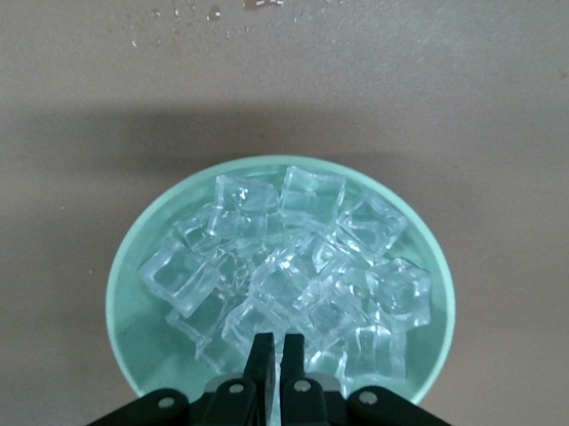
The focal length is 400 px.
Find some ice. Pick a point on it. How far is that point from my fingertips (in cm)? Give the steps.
Where the fingertips would meet: at (279, 355), depth ≈ 16.4 cm
Ice: at (402, 294), depth ≈ 16.5 cm
Forward = object depth - fingertip depth = 16.5 - 16.4 = 0.1 cm
Right of the fingertips ≈ 5.1 cm
Down from the fingertips ≈ -2.5 cm
Total distance = √(forward² + right² + down²) = √(0.1² + 5.1² + (-2.5)²) = 5.7 cm
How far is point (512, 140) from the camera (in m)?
0.19
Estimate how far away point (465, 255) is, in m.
0.20
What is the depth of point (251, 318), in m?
0.18
